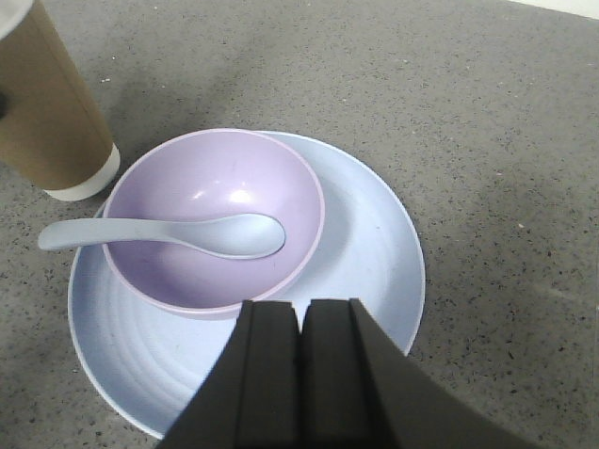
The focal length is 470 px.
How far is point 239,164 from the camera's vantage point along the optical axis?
1.095 feet

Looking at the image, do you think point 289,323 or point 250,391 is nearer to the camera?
point 250,391

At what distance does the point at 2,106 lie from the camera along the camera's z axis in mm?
239

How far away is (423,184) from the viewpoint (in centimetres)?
36.9

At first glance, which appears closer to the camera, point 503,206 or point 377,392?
point 377,392

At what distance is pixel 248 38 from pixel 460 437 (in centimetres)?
46.8

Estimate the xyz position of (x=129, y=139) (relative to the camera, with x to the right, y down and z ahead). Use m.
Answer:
(-0.143, -0.072, 0.398)

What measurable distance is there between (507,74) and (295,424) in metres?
0.452

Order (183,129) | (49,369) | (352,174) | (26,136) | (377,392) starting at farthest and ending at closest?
(183,129) > (352,174) > (49,369) > (26,136) > (377,392)

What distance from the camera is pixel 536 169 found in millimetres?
379

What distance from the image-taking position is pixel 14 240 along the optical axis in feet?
1.133

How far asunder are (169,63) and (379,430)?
1.456ft

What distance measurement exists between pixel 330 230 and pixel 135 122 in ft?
0.661

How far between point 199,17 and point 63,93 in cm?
27.2

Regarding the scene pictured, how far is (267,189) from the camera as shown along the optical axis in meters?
0.338

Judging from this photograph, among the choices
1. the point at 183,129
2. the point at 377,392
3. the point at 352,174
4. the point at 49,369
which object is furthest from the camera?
the point at 183,129

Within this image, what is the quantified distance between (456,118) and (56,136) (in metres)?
0.312

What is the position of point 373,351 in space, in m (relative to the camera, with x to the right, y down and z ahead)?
(0.014, 0.024, 0.089)

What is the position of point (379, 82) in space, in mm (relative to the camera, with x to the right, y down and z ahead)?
(75, -133, 437)

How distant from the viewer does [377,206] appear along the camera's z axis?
1.098ft

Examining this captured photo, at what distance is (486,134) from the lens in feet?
1.313

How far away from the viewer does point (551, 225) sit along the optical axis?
35.1cm
